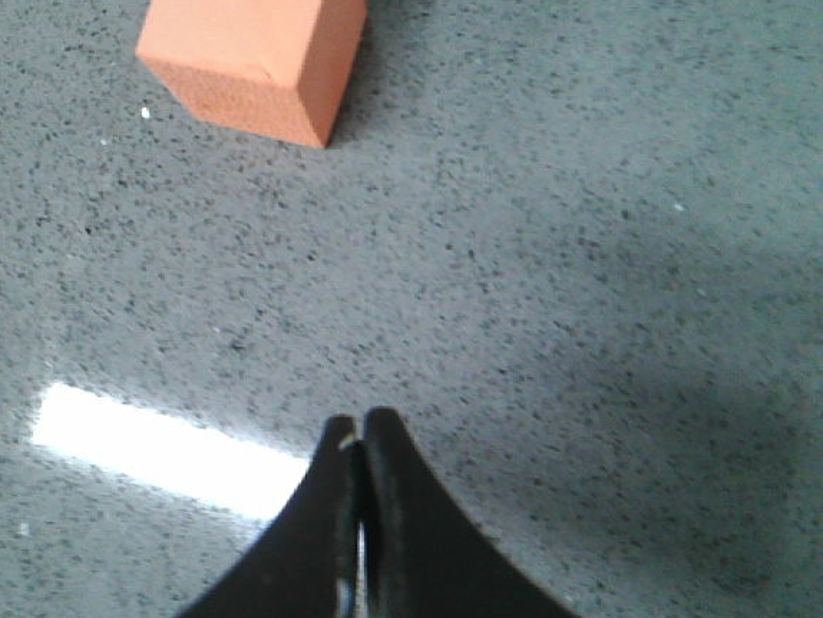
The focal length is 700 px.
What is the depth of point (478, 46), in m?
0.29
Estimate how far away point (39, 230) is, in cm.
30.2
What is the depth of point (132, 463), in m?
0.28
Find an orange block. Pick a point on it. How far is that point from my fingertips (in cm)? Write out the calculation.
Where the fingertips would meet: at (377, 468), depth ≈ 11.7 cm
Orange block: at (251, 33), depth ≈ 23.7 cm
Ahead = object depth − fingertip depth = 23.7 − 11.7 = 12.0 cm
Right of the fingertips ≈ -3.9 cm
Down from the fingertips ≈ -11.3 cm
Distance = √(ahead² + right² + down²) = √(12.0² + (-3.9)² + (-11.3)²) = 16.9 cm
